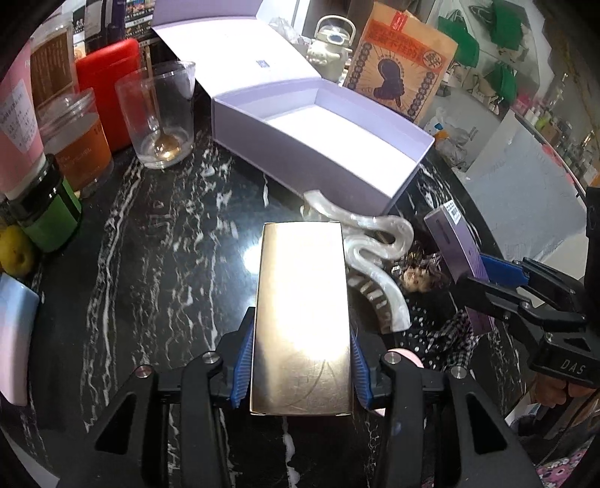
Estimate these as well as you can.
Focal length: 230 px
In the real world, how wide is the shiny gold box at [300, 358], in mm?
42 mm

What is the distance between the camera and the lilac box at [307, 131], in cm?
29.3 cm

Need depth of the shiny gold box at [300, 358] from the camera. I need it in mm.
92 mm

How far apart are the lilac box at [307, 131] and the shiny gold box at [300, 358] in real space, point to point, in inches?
11.7 in

